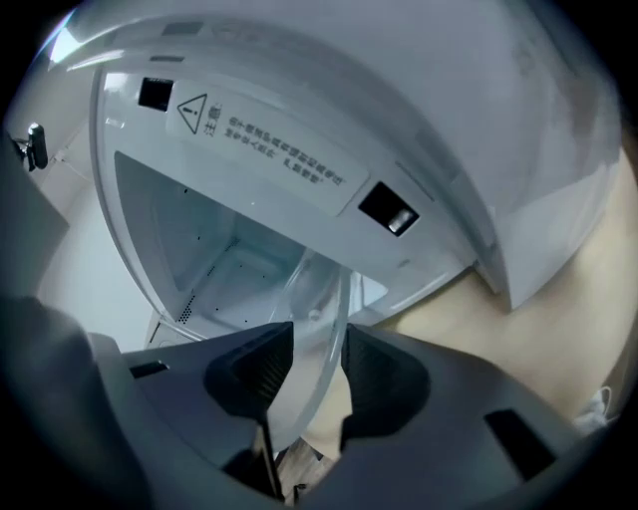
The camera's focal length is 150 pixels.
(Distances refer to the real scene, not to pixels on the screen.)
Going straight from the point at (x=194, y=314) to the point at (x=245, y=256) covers nineteen centimetres.
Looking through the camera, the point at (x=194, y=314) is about twenty-two centimetres away.
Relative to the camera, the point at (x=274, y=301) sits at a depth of thirty-four centimetres.
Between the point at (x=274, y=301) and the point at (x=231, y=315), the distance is ten centimetres.
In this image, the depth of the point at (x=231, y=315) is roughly twenty-seven centimetres.
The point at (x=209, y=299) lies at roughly twenty-six centimetres from the camera.
